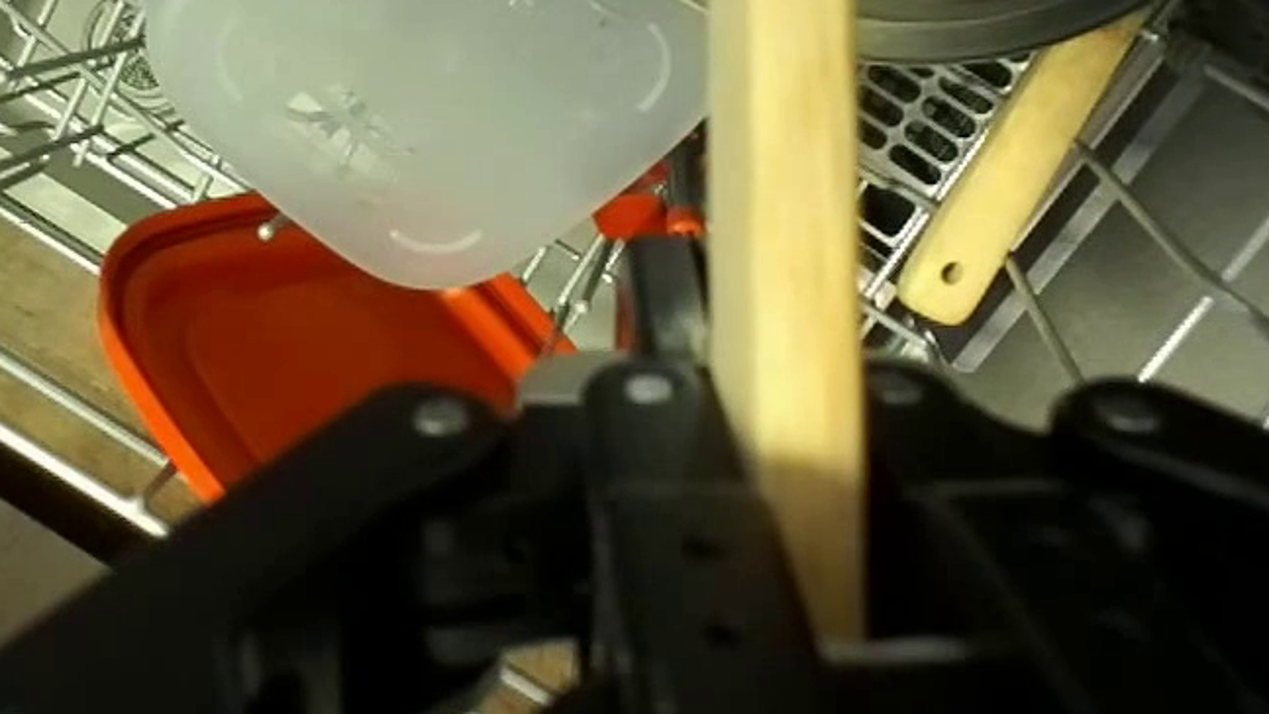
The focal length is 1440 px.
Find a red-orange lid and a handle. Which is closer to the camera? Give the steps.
Red-orange lid: pixel (261, 336), depth ≈ 45.4 cm
Handle: pixel (785, 51), depth ≈ 12.4 cm
Depths: 12.4 < 45.4
Closer to the camera: handle
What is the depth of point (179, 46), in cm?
39.6
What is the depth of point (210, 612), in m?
0.098
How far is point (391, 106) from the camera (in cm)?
40.6
